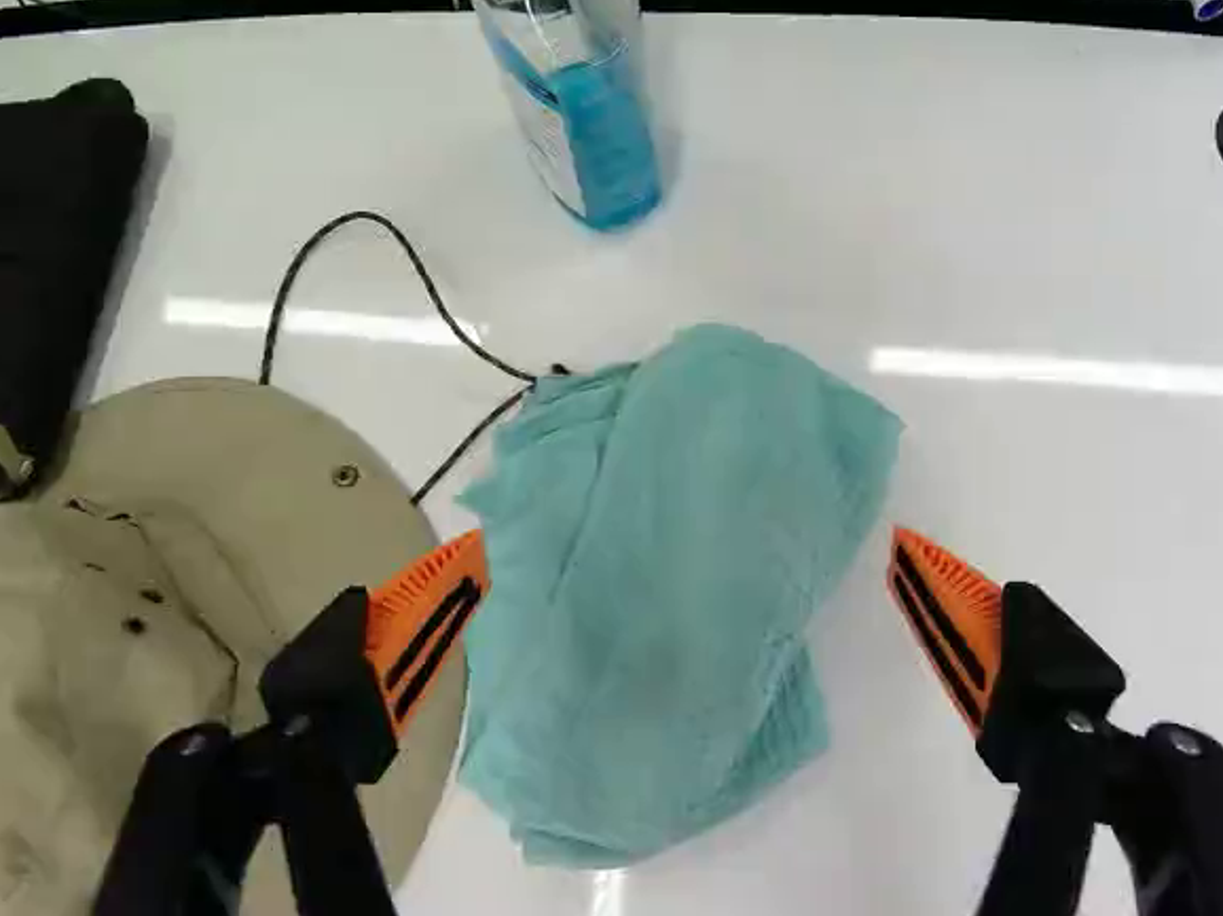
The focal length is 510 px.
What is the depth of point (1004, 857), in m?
0.08
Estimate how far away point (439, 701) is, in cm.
23.9
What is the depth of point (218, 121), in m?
0.33
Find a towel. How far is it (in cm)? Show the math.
Position in the image: (665, 603)
Opposite edges: (583, 865), (715, 325)
Span in pixels = sqrt((715 - 583)^2 + (865 - 325)^2) = 556 px
Actual span ≈ 26.1 cm
Distance = focal length * actual span / span in pixels = 510 * 26.1 / 556 = 23.9 cm
